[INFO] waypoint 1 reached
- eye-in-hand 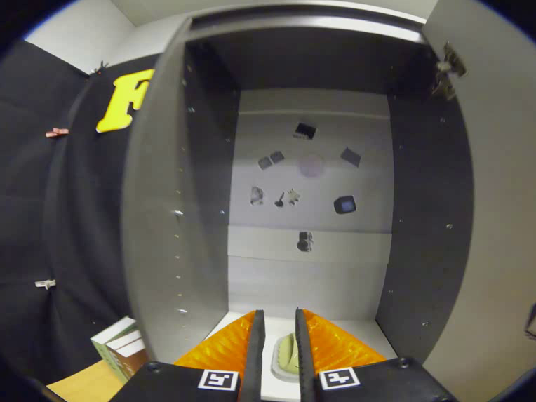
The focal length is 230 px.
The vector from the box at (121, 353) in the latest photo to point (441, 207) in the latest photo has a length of 65 cm.
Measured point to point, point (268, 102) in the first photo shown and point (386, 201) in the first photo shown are 39 cm apart.
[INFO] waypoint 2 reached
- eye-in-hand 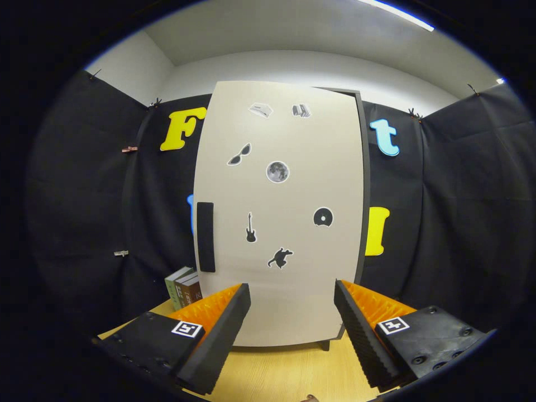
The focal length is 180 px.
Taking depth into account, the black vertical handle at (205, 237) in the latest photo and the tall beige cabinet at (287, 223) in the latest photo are 16 cm apart.
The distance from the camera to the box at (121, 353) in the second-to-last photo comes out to 29 cm.
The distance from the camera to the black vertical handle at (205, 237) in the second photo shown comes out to 32 cm.
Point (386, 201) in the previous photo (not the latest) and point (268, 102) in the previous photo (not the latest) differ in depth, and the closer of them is point (386, 201) in the previous photo (not the latest).
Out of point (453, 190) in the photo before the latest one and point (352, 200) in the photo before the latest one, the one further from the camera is point (352, 200) in the photo before the latest one.
